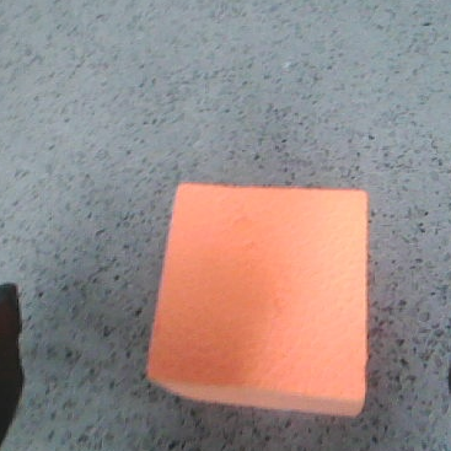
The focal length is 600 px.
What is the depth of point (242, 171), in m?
0.258
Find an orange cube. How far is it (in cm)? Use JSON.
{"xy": [261, 322], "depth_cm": 16.9}
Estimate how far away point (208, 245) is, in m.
0.181
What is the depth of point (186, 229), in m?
0.184
